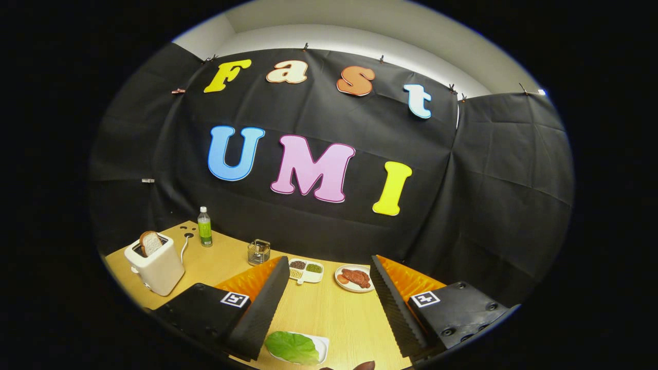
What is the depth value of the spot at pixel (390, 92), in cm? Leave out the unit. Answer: 70
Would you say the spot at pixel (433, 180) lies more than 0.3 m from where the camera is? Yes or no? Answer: Yes.
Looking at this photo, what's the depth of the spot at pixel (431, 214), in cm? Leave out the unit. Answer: 79
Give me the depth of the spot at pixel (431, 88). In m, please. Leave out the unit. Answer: 0.70
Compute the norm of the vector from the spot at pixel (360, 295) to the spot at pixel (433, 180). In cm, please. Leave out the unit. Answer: 71
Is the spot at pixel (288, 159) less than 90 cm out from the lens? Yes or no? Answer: Yes.
